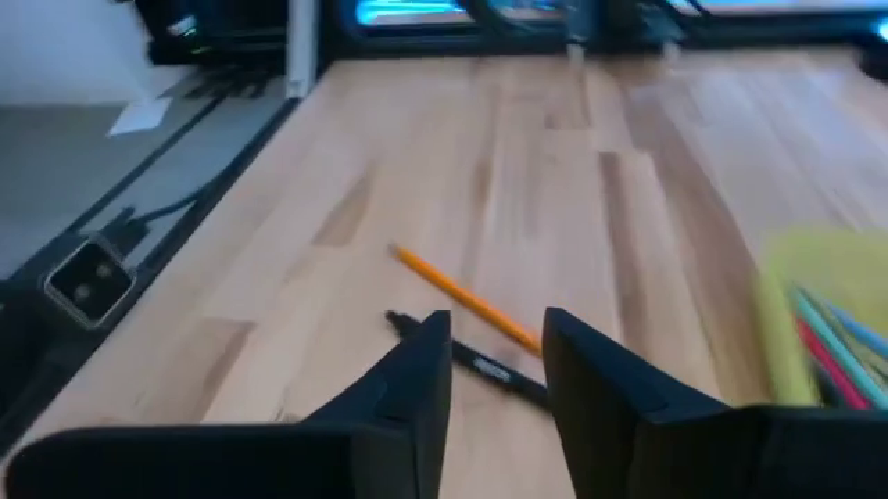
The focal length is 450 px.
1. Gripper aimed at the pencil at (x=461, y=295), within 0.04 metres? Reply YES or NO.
NO
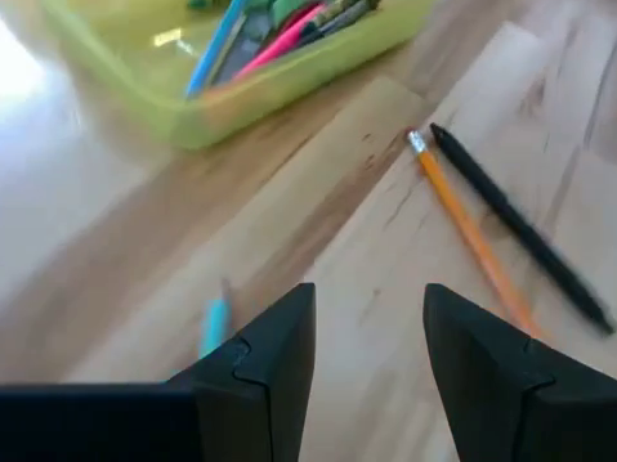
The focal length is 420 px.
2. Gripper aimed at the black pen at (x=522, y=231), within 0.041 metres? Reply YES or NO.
NO
